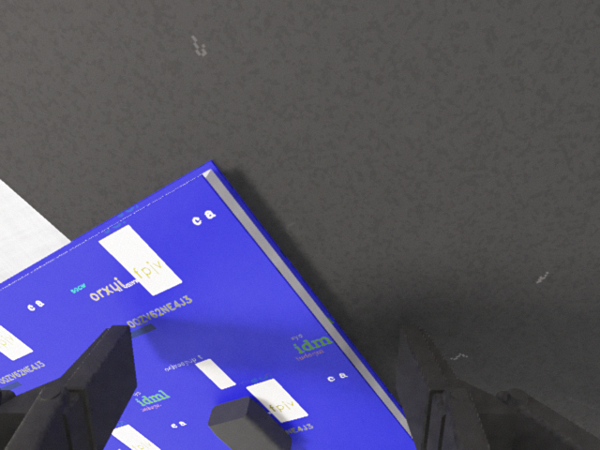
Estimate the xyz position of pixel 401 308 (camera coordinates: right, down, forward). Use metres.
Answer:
(0.035, 0.029, 0.151)

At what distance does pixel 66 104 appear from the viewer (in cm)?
12.1

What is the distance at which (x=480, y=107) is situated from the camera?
0.110 meters

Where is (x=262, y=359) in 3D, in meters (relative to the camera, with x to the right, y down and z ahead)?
(-0.013, 0.049, 0.158)

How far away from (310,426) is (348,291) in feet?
0.223

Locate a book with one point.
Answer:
[197, 326]

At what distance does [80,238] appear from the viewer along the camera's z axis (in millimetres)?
147

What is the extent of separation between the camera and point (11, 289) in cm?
15.1

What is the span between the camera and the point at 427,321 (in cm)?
15.2

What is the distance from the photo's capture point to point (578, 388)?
16.3 centimetres

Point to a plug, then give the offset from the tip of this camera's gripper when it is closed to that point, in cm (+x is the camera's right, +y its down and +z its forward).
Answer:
(247,427), offset (-0.8, 3.2, 1.6)

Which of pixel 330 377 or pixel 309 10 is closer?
pixel 309 10

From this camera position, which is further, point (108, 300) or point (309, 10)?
point (108, 300)

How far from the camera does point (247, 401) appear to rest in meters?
0.168

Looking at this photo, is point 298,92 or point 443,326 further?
point 443,326

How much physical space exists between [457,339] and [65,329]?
14.4cm

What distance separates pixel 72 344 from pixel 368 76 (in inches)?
5.67

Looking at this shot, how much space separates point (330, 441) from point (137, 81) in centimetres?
15.6

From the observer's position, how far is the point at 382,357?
165 millimetres
